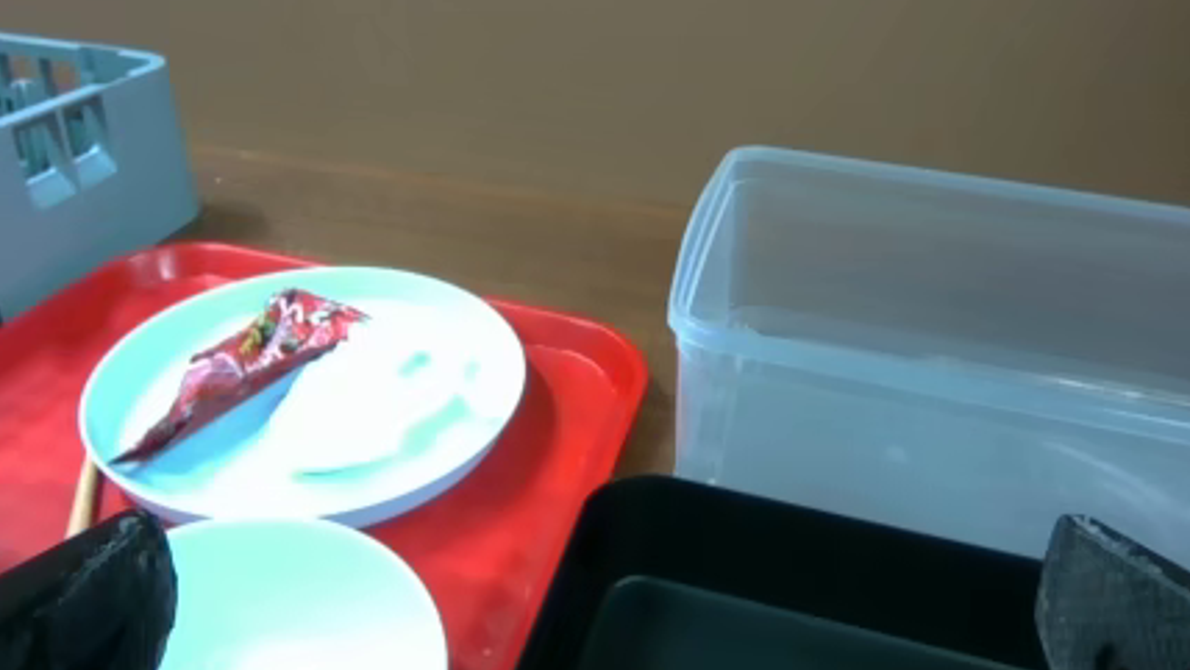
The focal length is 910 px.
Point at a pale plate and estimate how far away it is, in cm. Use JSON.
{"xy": [396, 412], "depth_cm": 39.4}
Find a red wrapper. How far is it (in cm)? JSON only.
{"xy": [301, 323], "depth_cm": 43.8}
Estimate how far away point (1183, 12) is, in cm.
52.3
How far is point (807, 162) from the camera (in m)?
0.430
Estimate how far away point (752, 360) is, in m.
0.291
